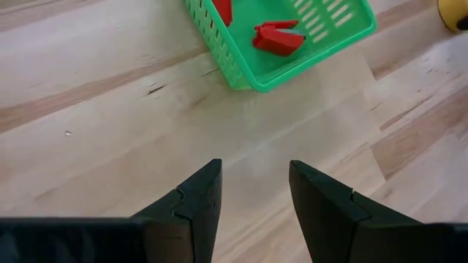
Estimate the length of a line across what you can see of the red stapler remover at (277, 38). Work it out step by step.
Actual size ≈ 4.1 cm
Endpoints: (254, 38), (304, 38)
Apparent size = 304 − 254 = 50 px
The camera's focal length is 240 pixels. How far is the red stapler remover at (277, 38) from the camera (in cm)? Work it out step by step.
Depth = focal length × actual size / apparent size = 240 × 4.1 / 50 = 19.7 cm
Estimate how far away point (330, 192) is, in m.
0.074
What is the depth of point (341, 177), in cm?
21.4
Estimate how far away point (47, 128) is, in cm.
14.9
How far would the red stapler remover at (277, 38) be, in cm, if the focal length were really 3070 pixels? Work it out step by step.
Depth = focal length × actual size / apparent size = 3070 × 4.1 / 50 = 251.7 cm
